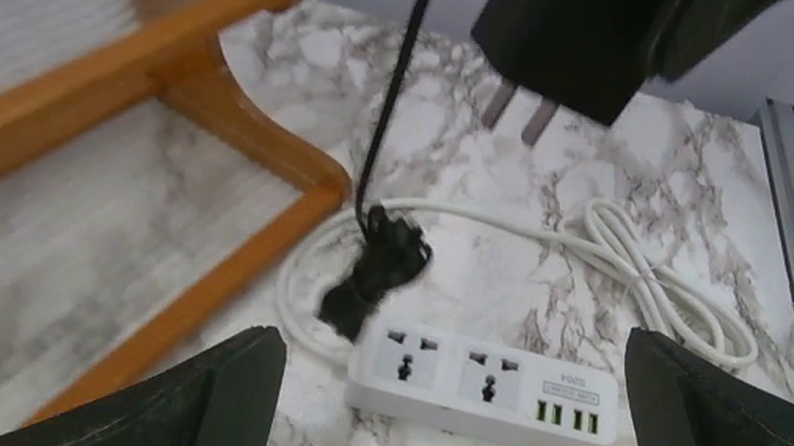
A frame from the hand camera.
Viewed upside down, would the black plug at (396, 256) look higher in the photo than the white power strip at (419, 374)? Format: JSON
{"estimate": "no"}
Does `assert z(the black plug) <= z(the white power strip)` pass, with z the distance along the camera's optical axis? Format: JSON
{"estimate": "yes"}
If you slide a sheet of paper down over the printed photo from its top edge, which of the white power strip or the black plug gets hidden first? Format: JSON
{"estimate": "the black plug"}
